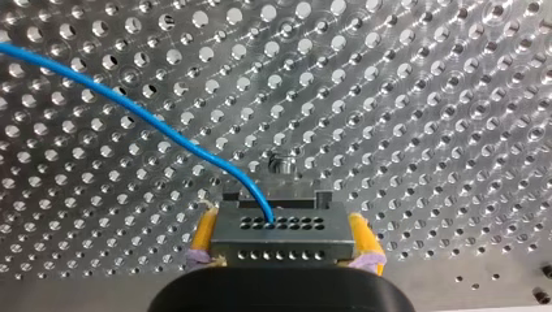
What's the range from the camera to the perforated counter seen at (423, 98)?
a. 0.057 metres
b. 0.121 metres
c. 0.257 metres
c
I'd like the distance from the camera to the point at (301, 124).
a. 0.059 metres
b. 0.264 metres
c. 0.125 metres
b
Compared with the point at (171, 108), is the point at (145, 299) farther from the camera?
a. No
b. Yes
b
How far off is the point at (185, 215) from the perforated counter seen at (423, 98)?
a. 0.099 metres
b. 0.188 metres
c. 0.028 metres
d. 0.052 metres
b
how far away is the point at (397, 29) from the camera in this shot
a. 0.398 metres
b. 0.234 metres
b
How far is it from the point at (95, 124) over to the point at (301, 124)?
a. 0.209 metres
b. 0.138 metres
b
